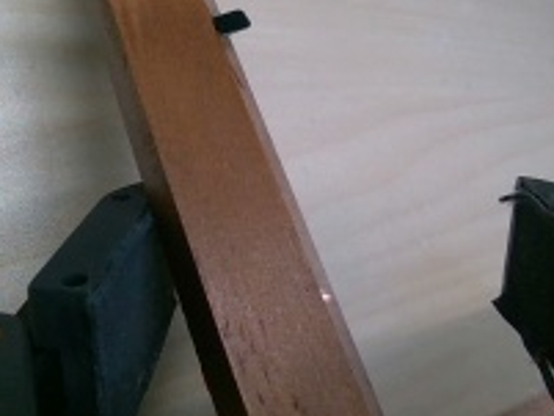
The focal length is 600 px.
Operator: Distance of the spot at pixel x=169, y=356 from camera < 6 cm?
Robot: No
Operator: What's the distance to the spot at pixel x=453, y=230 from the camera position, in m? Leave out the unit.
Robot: 0.16
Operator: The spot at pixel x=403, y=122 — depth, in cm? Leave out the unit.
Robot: 17
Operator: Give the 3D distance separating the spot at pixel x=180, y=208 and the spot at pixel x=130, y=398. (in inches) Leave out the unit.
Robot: 1
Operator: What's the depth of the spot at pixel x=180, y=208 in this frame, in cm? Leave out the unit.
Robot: 8
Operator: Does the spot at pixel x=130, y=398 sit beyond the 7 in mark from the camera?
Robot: No
